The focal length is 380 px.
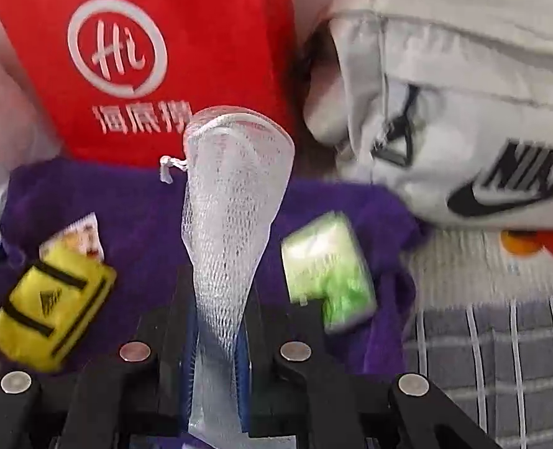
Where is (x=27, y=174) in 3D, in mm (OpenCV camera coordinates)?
(-247, -46, 323)

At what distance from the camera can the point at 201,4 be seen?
0.210m

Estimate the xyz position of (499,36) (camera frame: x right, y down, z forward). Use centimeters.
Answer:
(15.6, -11.7, 20.3)

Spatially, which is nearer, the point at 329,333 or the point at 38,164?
the point at 329,333

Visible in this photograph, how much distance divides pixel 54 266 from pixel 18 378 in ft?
0.820

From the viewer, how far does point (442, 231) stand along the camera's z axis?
1.003 ft

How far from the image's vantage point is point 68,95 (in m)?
0.282

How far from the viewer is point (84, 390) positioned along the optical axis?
0.060 metres

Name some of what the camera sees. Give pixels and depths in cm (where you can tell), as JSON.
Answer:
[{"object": "yellow pouch", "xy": [51, 310], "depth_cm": 25.1}, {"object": "white Nike bag", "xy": [499, 112], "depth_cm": 22.5}, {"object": "green tissue pack", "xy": [328, 273], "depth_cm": 25.0}, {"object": "white mesh pouch", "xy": [232, 230]}]

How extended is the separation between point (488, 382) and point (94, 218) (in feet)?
1.172

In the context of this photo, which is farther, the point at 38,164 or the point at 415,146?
the point at 38,164

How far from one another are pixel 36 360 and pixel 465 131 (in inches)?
13.34

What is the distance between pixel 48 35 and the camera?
23.4cm

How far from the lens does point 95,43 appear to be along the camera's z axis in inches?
9.30

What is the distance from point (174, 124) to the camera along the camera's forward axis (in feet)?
0.951

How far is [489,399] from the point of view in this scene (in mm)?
211

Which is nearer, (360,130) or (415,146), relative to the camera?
(415,146)

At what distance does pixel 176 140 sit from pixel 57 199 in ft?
0.480
